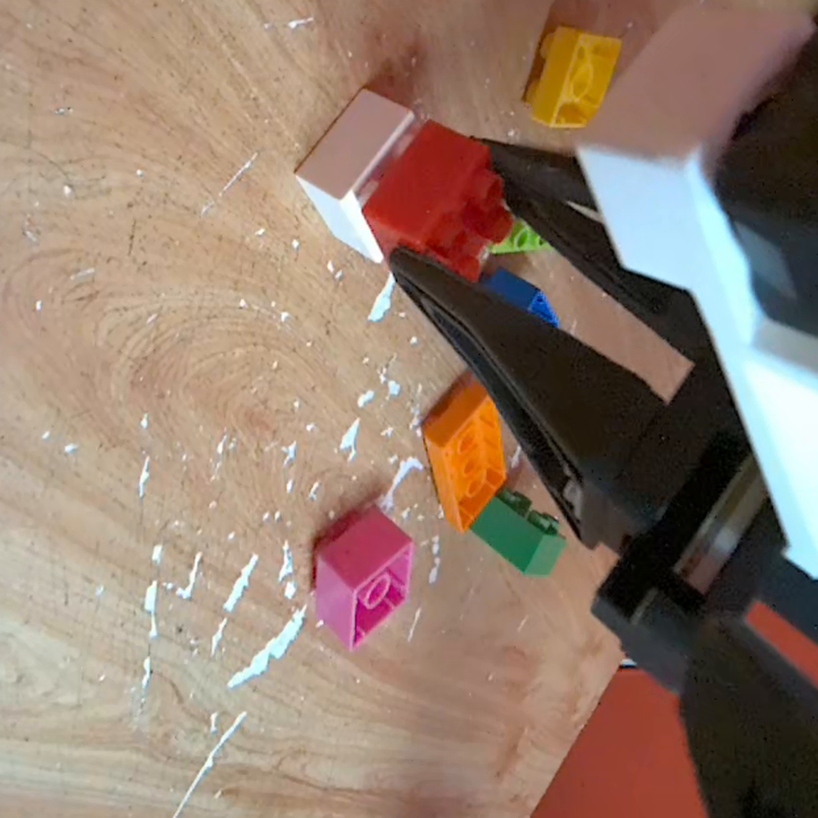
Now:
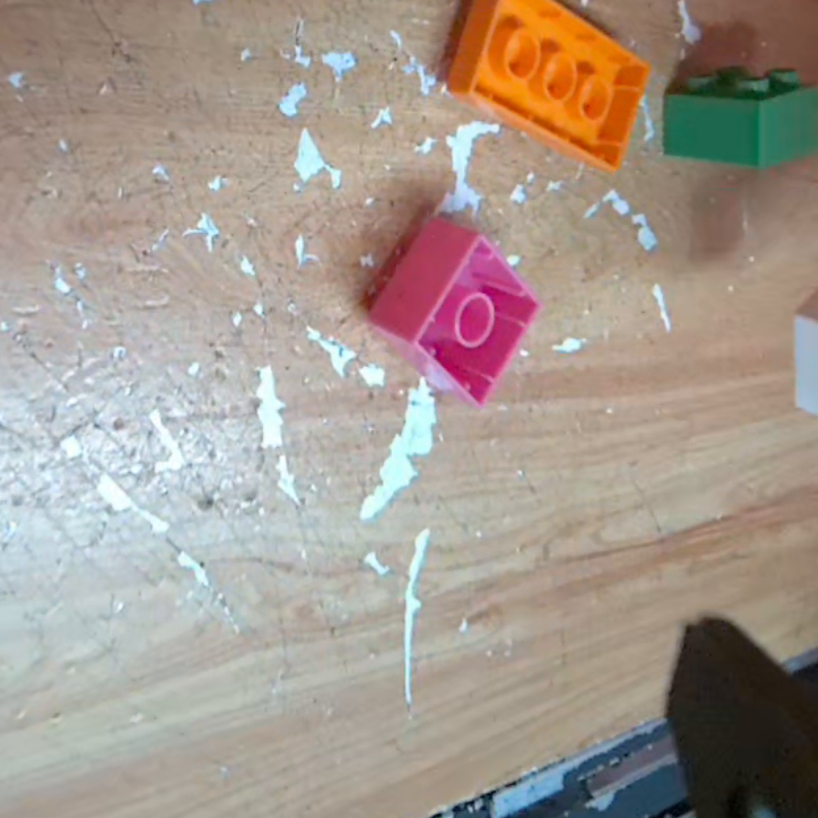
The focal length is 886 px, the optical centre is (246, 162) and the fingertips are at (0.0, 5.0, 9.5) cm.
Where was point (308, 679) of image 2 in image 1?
[137, 788]
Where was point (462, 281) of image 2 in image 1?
[391, 565]
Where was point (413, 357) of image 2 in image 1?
[318, 591]
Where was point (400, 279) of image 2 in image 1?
[349, 540]
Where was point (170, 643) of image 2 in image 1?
[103, 719]
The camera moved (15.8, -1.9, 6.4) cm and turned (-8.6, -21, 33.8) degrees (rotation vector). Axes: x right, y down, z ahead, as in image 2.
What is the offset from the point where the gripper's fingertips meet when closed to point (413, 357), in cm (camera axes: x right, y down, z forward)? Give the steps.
In image 1: (318, 591)
Lens distortion: small
Without the rotation = (318, 591) rotated by (8.6, 21, -33.8) degrees = (860, 274)
Disparity in x = 860 − 413 = 447 px
Pixels from centre = 860 − 246 = 614 px
Depth = (focal length × move right − pixels from centre × move ahead) ÷ disparity = (886 × 15.8 − 614 × 6.4) ÷ 447 = (13998.8 − 3929.6) ÷ 447 = 10069.2 ÷ 447 = 22.5 cm
Right of the camera ≈ 4.3 cm
Down from the camera ≈ 4.6 cm
Offset = (right, down, depth) − fingertips = (4.3, 4.6, 22.5) − (0.0, 5.0, 9.5) = (4.3, -0.4, 13.0) cm
Between the fingers? no
